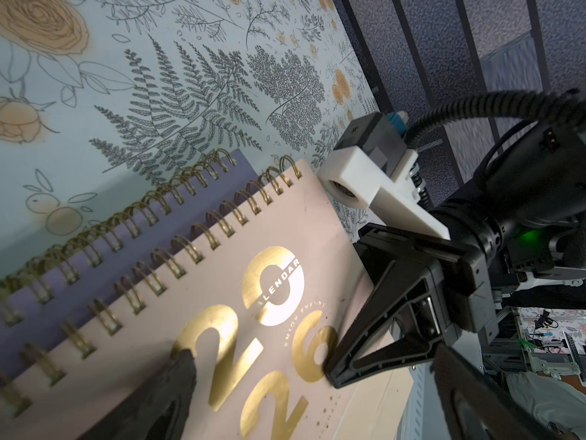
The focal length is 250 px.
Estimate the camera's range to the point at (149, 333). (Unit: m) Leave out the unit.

0.099

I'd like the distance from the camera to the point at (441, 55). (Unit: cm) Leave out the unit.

47.6

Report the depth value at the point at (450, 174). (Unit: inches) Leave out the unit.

23.2

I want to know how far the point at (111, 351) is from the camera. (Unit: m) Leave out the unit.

0.092

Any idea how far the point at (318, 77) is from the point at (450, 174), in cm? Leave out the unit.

44.2

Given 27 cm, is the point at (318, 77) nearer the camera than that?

nope

